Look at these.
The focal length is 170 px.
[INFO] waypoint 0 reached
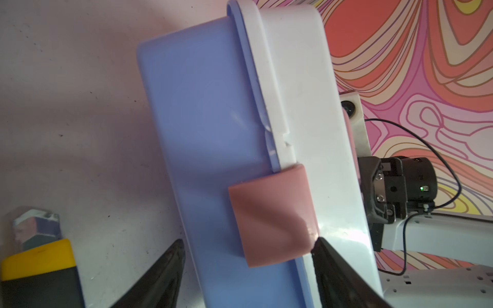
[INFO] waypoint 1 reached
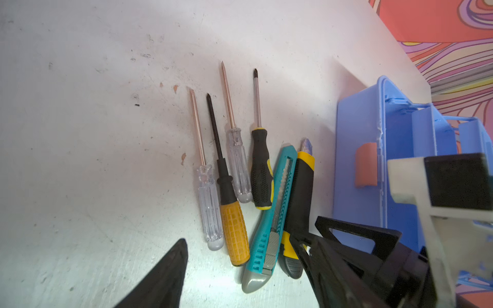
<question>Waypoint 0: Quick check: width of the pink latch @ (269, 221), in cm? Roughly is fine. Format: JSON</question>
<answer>{"answer_cm": 4}</answer>
